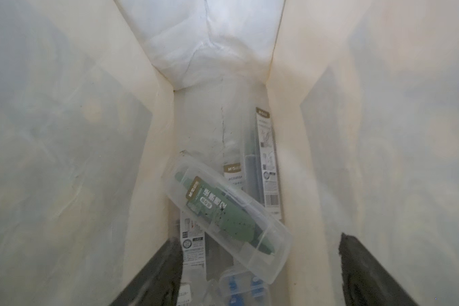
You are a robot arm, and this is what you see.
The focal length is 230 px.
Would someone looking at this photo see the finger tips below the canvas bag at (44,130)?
Yes.
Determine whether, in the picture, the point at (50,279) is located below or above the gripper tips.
The point at (50,279) appears below the gripper tips in the picture.
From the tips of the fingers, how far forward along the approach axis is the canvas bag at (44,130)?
Something like 29mm.
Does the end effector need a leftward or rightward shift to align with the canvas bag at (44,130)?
Left, judging by the image.
